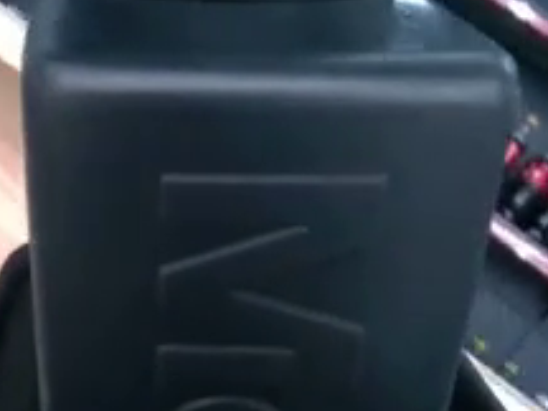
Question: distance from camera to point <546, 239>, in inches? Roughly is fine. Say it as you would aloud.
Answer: eighty-four inches

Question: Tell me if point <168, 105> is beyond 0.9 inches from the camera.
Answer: yep

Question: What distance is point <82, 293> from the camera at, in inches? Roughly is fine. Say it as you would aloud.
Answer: two inches

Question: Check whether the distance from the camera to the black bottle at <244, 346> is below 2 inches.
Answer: nope

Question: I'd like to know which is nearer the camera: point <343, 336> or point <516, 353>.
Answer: point <343, 336>

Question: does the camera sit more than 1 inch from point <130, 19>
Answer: yep

